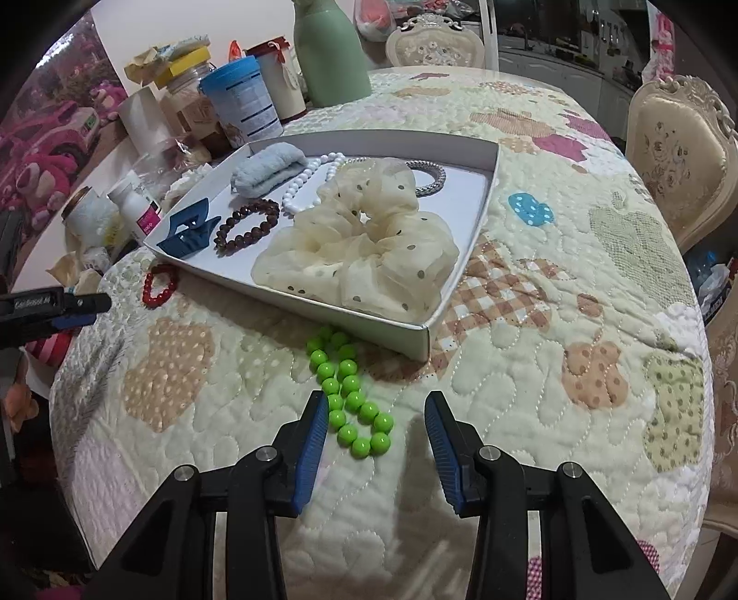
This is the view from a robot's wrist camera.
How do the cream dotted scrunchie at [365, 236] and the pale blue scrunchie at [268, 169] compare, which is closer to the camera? The cream dotted scrunchie.
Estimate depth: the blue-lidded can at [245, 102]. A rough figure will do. About 32 centimeters.
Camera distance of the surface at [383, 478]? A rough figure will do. About 12 centimeters.
